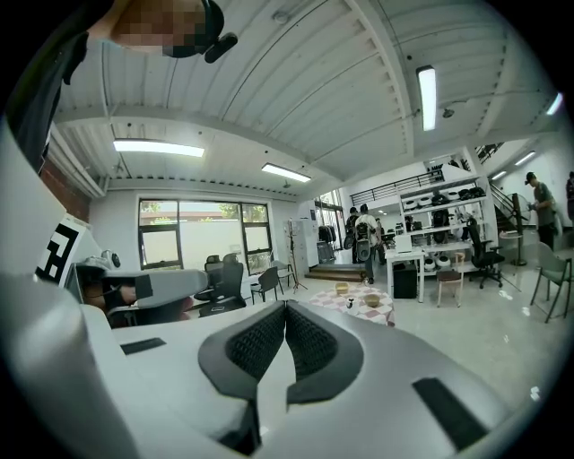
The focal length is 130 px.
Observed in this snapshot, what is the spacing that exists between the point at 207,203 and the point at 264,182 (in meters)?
1.590

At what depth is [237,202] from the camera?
3.679 m

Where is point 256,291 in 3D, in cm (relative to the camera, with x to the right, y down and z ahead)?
(-53.8, 106.6, 222.6)

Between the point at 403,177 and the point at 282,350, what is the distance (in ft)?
23.600

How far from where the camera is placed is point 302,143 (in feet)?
7.066

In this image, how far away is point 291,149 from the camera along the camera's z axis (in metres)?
2.233

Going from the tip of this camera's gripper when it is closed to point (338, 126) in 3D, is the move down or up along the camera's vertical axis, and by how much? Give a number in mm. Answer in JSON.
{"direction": "up", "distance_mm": 1724}

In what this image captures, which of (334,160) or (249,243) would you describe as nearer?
(334,160)

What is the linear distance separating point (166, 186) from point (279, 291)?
3.575m

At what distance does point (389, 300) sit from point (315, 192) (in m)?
4.104

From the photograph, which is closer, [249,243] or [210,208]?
[210,208]

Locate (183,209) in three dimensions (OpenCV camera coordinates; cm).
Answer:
(-249.4, -52.6, 274.5)

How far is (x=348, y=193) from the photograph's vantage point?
582.3cm

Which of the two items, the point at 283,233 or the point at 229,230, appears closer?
the point at 229,230

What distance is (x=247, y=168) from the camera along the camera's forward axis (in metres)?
2.702

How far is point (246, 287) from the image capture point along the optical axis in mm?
2961

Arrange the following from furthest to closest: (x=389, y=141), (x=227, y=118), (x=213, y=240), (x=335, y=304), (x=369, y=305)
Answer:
(x=213, y=240) > (x=389, y=141) > (x=227, y=118) > (x=335, y=304) > (x=369, y=305)

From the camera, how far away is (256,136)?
5.685ft

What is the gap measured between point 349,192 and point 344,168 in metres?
2.890

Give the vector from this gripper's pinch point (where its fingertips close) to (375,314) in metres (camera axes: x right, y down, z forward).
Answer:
(0.503, 0.418, 0.508)

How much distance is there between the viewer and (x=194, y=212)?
2.918m

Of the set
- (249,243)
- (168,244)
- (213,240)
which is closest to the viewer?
(168,244)

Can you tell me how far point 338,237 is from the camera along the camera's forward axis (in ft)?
20.631

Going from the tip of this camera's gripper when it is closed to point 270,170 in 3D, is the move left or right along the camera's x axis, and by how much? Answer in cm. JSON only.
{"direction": "left", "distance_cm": 30.0}

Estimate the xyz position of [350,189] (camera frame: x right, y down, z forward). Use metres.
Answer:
(2.887, -1.923, 5.757)

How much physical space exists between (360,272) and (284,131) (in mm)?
3433

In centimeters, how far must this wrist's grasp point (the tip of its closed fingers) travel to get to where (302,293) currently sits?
312.1
